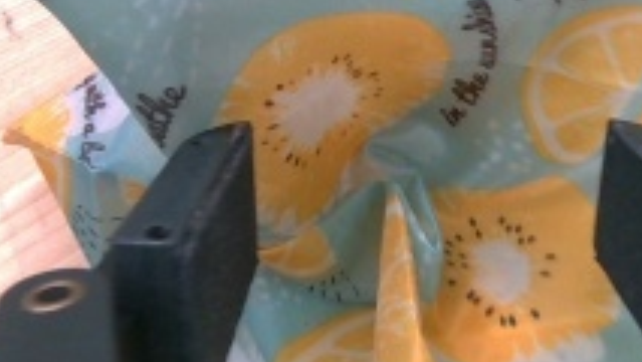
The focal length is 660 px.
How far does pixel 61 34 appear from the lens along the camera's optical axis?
0.717 ft

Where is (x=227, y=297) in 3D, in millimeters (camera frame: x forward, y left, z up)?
(87, 12, -15)

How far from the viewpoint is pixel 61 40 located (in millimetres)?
217

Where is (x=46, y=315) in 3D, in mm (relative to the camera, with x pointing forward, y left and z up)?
(64, 26, -13)

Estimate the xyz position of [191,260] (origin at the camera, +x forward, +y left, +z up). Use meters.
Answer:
(0.073, 0.014, -0.009)

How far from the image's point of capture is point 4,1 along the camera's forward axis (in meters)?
0.230

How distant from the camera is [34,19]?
22.4 centimetres

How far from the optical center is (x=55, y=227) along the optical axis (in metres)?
0.185

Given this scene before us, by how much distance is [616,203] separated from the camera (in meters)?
0.094

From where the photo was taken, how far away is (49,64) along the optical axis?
0.213 metres

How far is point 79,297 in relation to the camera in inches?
2.63

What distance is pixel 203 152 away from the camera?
9.2cm
